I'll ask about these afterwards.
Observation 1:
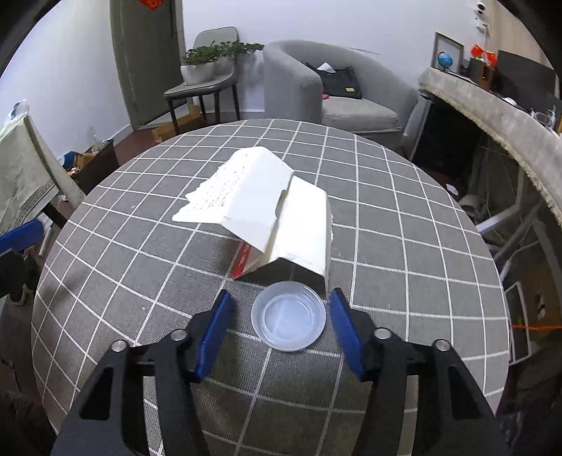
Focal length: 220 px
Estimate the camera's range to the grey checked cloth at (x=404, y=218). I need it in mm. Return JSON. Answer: {"value_mm": 171}
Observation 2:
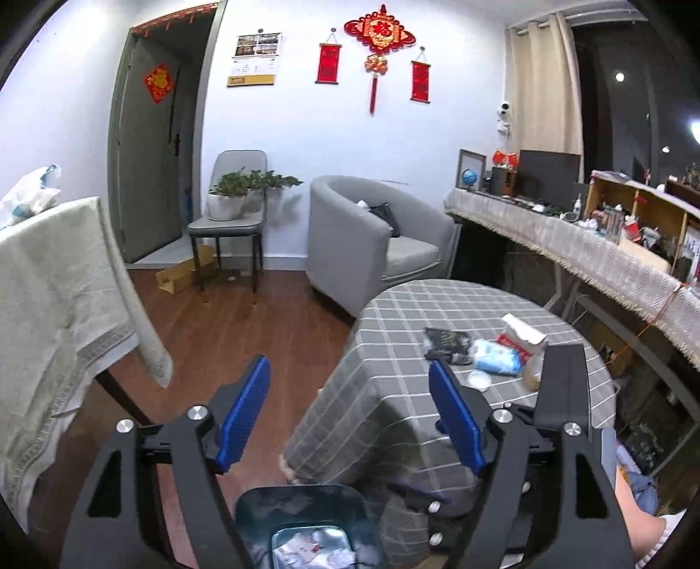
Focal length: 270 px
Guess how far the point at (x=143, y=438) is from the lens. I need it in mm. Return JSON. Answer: {"value_mm": 61}
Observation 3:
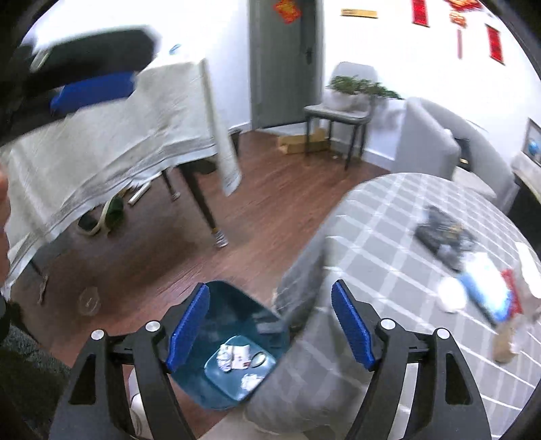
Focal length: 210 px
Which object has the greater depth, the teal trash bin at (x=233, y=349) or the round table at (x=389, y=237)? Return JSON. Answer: {"value": "teal trash bin"}
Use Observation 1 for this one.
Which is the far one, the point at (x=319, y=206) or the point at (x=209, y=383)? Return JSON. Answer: {"value": "point at (x=319, y=206)"}
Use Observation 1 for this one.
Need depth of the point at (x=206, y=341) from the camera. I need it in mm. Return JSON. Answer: {"value_mm": 74}
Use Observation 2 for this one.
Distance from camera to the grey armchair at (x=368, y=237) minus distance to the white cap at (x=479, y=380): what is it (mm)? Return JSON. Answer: {"value_mm": 743}
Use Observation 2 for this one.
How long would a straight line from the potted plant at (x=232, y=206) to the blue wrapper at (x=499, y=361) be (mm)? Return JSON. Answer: {"value_mm": 1390}
